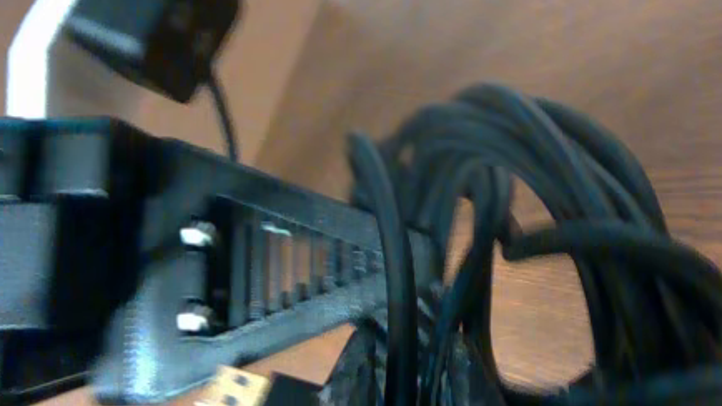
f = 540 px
> What is the distance between the camera and pixel (386, 97)? (in centimeters)
52.5
> I'm trying to tell which is farther from the camera, pixel (654, 292) or pixel (180, 245).
pixel (180, 245)
> In terms of depth, which comes first from the camera: pixel (503, 49) or pixel (128, 75)?
pixel (128, 75)
> Pixel (242, 272) — depth? (in centimeters)
15.3
> Find the depth of pixel (160, 153). (in centimeters)
14.9
